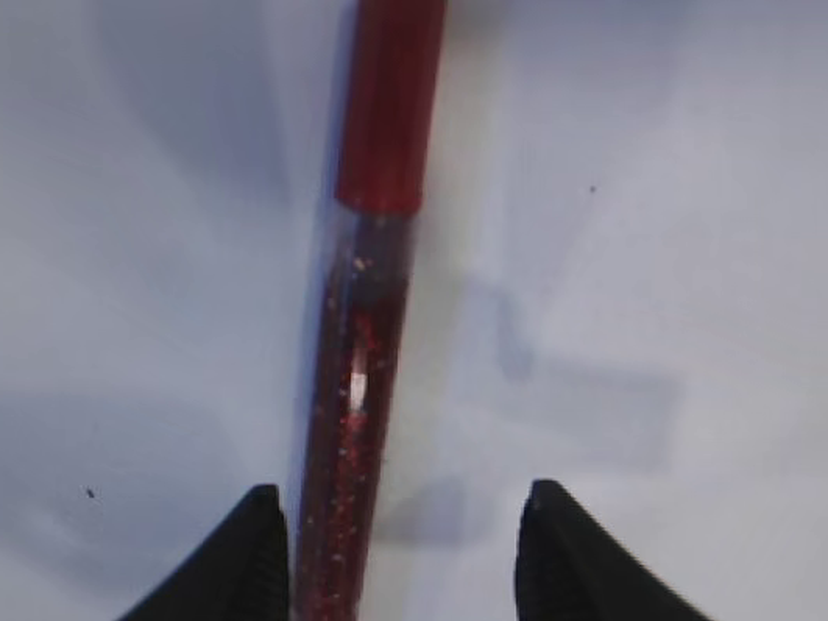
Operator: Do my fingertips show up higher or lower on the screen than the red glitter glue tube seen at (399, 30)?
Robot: The fingertips are lower in the image.
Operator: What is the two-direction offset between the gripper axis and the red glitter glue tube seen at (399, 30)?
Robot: Go 1 millimetre right and 68 millimetres up.
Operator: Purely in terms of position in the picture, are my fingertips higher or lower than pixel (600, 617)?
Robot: The fingertips are higher in the picture.
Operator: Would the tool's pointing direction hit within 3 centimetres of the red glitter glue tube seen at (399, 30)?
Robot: No
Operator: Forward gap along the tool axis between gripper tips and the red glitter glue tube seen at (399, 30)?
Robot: Still 18 millimetres.
